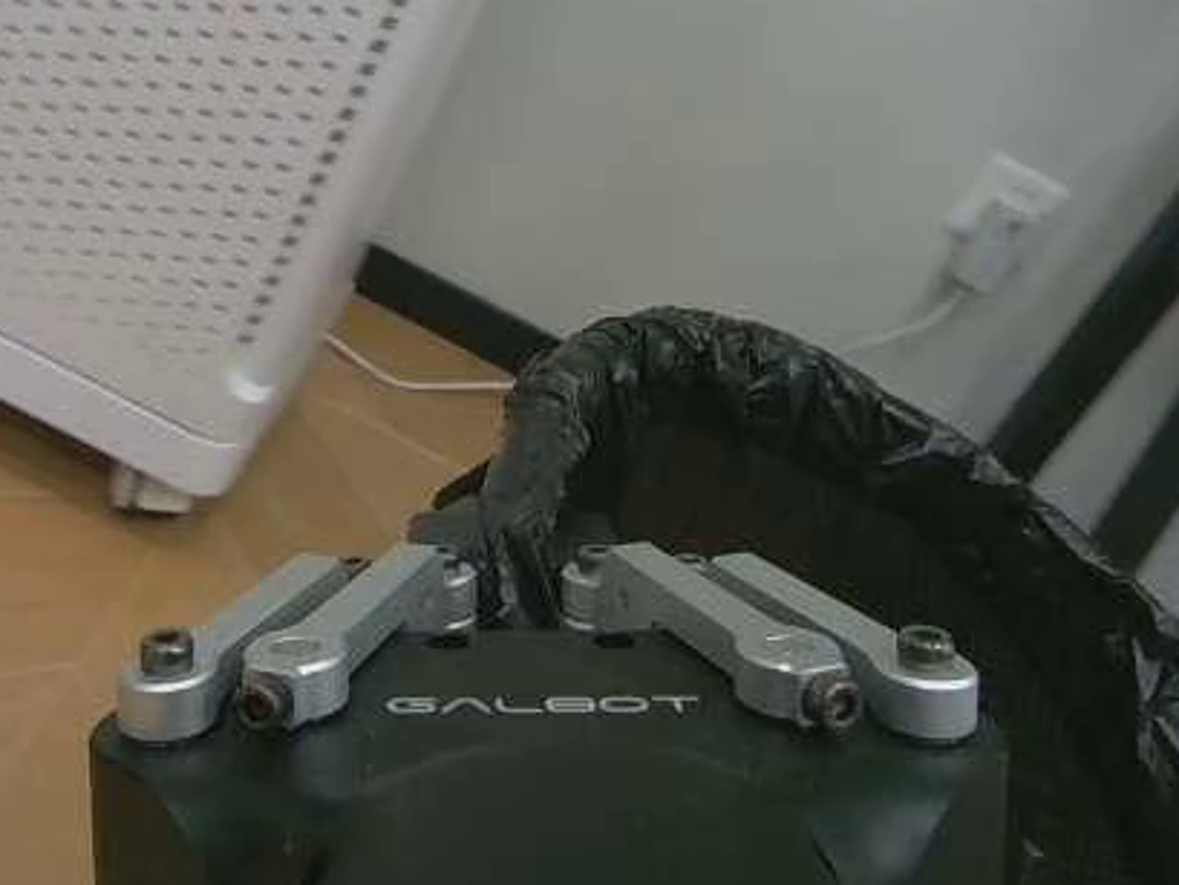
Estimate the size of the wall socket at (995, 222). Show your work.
Physical size ~ 12.5 cm
Edge pixels: (954, 282), (1032, 171)
Size in the image = sqrt((1032 - 954)**2 + (282 - 171)**2) = 136 px
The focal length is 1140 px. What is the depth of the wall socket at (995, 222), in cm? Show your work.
Depth = focal length * physical size / size in the image = 1140 * 12.5 / 136 = 104.8 cm
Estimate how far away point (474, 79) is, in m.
1.117
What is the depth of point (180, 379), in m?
0.687
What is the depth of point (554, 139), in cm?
113.5
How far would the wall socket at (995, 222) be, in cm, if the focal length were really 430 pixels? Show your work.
Depth = focal length * physical size / size in the image = 430 * 12.5 / 136 = 39.5 cm
